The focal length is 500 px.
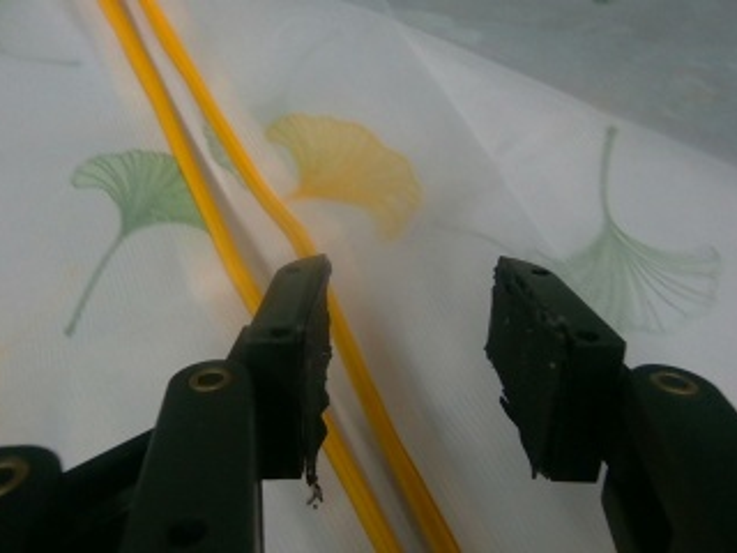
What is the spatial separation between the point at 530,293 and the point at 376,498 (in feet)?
0.234

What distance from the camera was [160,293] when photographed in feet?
0.483

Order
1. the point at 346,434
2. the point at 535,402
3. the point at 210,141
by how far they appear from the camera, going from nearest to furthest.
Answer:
the point at 535,402 < the point at 346,434 < the point at 210,141

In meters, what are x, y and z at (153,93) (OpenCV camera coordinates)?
(-0.076, -0.064, 0.174)

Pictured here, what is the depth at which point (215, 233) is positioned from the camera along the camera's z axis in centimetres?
15.5

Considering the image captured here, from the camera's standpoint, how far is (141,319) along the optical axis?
14.4 centimetres

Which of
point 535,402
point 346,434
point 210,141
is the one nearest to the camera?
point 535,402

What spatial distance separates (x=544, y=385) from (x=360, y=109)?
0.124 m

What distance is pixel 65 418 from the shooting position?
0.133 meters

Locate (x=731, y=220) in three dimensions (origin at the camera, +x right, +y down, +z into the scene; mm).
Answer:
(115, -18, 159)

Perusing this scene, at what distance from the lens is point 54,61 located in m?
0.179

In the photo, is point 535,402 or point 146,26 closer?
point 535,402

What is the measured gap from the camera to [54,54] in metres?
0.180

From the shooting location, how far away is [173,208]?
15.8 cm

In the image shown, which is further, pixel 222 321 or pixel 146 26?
pixel 146 26

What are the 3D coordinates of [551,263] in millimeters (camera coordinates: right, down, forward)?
(55, -4, 152)

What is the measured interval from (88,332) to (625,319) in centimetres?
15.5

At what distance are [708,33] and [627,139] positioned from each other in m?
0.066

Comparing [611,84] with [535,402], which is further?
[611,84]

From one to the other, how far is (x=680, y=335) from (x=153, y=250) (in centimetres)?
15.8

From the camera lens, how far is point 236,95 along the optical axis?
0.571ft

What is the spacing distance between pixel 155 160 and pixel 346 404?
0.334ft

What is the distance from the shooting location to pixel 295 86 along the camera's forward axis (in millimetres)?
176
